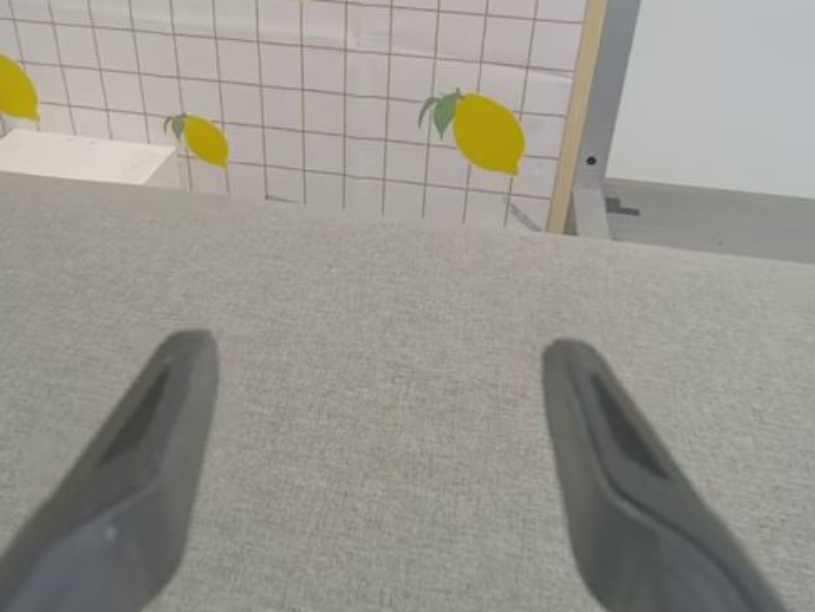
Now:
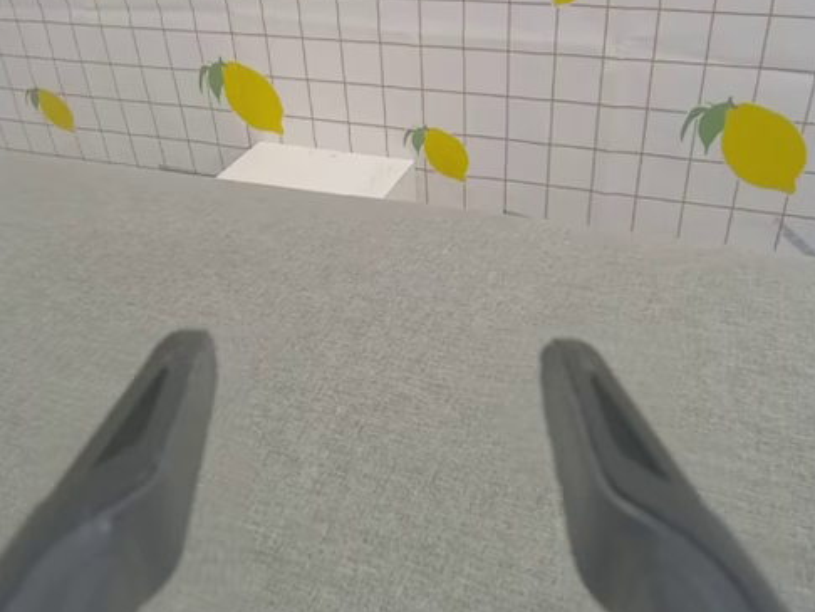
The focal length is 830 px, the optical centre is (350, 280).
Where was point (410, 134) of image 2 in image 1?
[169, 122]
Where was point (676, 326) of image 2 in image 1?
[351, 282]
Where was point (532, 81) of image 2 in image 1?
[281, 70]
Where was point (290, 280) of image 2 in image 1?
[3, 257]
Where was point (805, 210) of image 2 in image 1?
[527, 189]
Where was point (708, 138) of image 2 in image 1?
[442, 125]
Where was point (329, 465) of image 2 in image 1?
[22, 420]
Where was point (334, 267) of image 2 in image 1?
[48, 244]
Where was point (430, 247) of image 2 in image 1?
[144, 222]
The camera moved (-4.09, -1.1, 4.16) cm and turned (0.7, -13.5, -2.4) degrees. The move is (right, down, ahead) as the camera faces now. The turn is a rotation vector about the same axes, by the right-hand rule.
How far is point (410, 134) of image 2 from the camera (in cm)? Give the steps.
Same point in image 1: (169, 122)
Lens distortion: small
Without the rotation = (169, 122) rotated by (-0.7, 13.5, 2.4) degrees = (374, 133)
Parallax in x = 374 - 410 = -36 px
Pixels from centre = 374 - 350 = 24 px
Depth = (focal length · move right - pixels from centre · move ahead) / parallax = (830 · (-4.09) - 24 · 4.16) / (-36) = (-3394.7 - 99.84) / (-36) = -3494.54 / (-36) = 97.1 cm
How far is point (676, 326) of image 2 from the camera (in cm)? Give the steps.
Same point in image 1: (351, 282)
Lens distortion: small
Without the rotation = (351, 282) rotated by (-0.7, 13.5, 2.4) degrees = (550, 297)
Parallax in x = 550 - 676 = -126 px
Pixels from centre = 550 - 350 = 200 px
Depth = (focal length · move right - pixels from centre · move ahead) / parallax = (830 · (-4.09) - 200 · 4.16) / (-126) = (-3394.7 - 832) / (-126) = -4226.7 / (-126) = 33.5 cm
